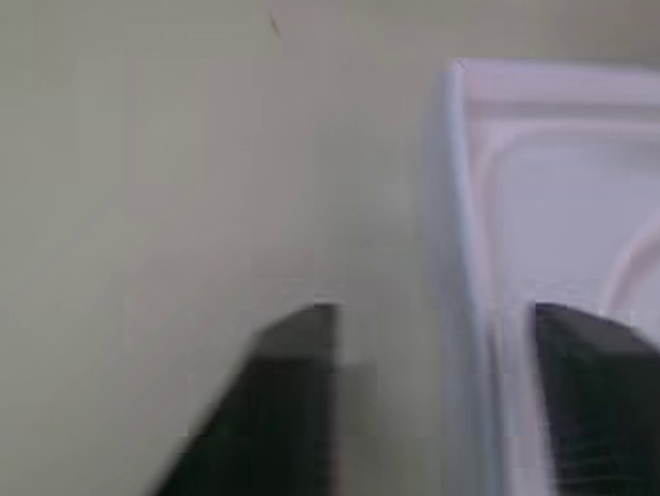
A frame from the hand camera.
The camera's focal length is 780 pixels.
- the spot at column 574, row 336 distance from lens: 8.1 cm
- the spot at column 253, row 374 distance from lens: 7.9 cm
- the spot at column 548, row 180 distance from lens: 11.4 cm
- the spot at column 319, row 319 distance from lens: 8.8 cm
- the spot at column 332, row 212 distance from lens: 12.1 cm
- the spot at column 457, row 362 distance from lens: 10.4 cm
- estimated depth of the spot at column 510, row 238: 11.0 cm
